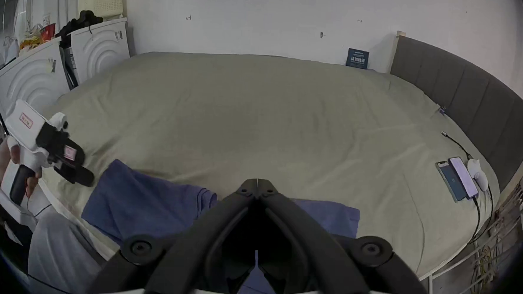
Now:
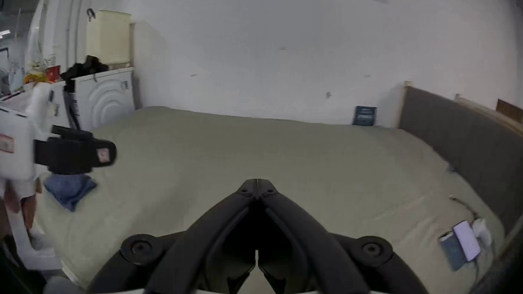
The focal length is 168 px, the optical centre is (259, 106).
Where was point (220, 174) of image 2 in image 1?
[217, 90]
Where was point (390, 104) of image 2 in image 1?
[383, 51]
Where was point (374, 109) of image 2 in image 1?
[367, 53]
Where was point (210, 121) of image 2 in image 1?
[206, 57]
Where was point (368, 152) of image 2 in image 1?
[360, 84]
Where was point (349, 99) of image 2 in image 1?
[341, 40]
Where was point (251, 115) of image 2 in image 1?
[246, 53]
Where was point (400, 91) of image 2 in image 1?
[393, 39]
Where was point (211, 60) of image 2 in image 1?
[206, 1]
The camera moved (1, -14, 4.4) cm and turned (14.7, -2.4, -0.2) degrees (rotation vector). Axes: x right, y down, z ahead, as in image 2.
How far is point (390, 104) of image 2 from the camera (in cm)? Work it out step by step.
In image 1: (383, 51)
Lens distortion: too large to triangulate
Estimated depth ~ 100.3 cm
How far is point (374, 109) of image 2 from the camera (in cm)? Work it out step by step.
In image 1: (367, 53)
Lens distortion: too large to triangulate
Estimated depth ~ 104.1 cm
